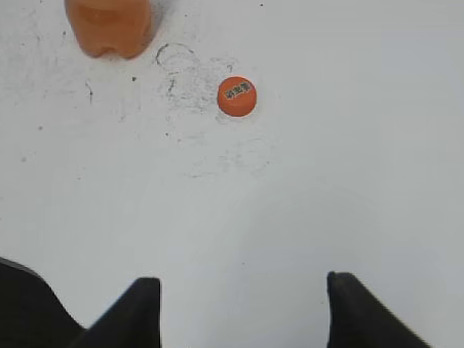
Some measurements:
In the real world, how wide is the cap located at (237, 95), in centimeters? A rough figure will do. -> 3cm
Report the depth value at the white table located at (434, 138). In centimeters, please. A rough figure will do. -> 38cm
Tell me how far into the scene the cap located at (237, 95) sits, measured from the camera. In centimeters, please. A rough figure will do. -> 37cm
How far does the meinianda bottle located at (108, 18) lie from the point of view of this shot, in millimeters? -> 348mm
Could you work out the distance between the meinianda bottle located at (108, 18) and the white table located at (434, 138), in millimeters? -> 252mm
